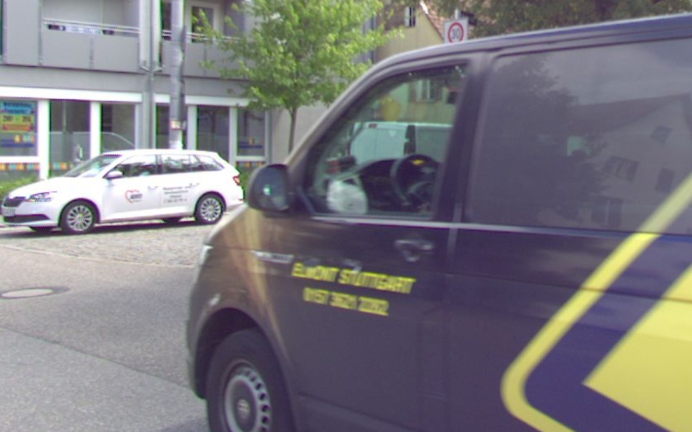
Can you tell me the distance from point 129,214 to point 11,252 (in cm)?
262

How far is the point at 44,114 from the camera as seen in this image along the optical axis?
24296mm

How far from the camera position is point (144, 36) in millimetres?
25374

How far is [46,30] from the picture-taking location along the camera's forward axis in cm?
2530

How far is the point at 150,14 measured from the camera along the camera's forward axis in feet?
83.4

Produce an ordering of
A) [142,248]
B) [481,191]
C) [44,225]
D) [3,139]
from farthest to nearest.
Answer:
1. [3,139]
2. [44,225]
3. [142,248]
4. [481,191]

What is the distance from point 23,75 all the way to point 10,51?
0.67 m

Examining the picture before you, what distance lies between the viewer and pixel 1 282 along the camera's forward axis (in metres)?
11.2

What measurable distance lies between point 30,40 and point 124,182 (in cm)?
872

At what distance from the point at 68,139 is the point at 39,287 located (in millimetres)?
18530

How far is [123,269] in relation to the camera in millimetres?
11980

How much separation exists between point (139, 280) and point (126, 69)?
15.2m

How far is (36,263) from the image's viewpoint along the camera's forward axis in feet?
42.0

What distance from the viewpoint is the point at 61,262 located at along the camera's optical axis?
13.0m

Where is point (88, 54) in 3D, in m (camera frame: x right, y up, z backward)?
(-6.64, 4.21, -24.48)

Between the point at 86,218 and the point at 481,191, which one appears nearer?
the point at 481,191

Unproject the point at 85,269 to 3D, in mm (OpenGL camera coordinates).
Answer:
(-3231, -623, -12101)

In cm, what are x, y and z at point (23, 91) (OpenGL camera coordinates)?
(-798, 314, -2383)

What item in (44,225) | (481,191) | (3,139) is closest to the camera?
(481,191)

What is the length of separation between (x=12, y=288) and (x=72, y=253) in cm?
330

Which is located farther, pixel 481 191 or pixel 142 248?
pixel 142 248

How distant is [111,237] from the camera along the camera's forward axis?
16.7 meters

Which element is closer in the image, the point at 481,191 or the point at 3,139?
the point at 481,191
